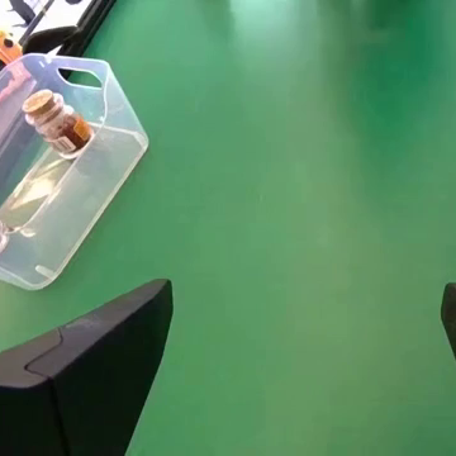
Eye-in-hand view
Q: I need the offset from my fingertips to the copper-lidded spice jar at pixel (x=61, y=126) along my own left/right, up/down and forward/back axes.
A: 20.6 centimeters left, 1.9 centimeters up and 29.5 centimeters forward in the hand's frame.
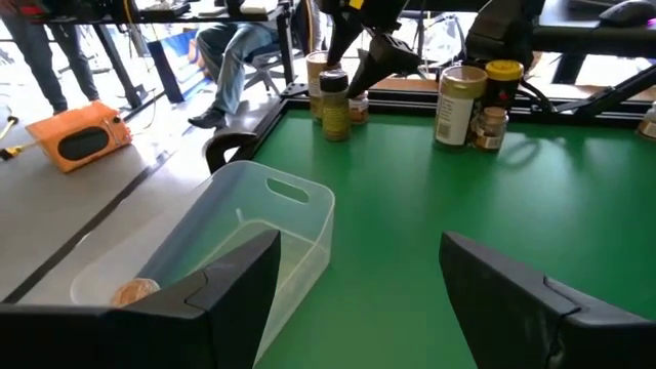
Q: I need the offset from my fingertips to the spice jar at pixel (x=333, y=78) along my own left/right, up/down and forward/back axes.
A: 0.8 centimeters left, 4.1 centimeters up and 40.7 centimeters forward in the hand's frame.
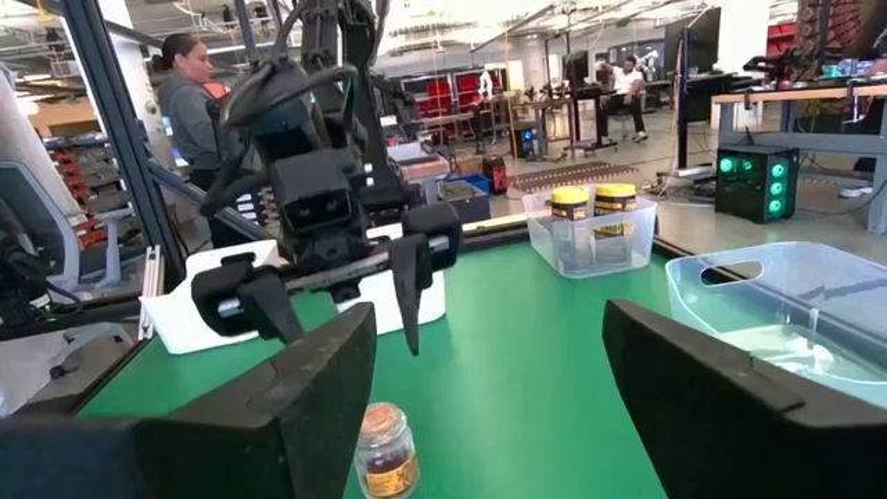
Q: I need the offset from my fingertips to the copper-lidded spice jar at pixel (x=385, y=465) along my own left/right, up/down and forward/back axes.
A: 4.7 centimeters left, 17.5 centimeters down and 12.4 centimeters forward in the hand's frame.
